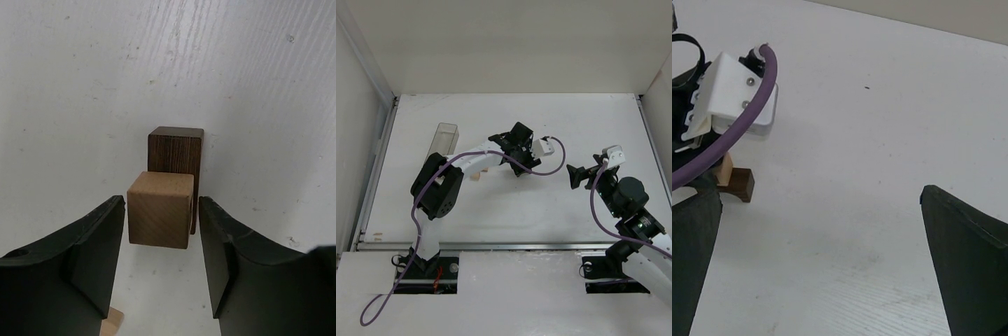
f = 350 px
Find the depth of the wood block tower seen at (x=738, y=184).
About 38.8 cm
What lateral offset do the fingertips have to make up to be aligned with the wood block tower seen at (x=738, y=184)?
Left by 9.9 cm
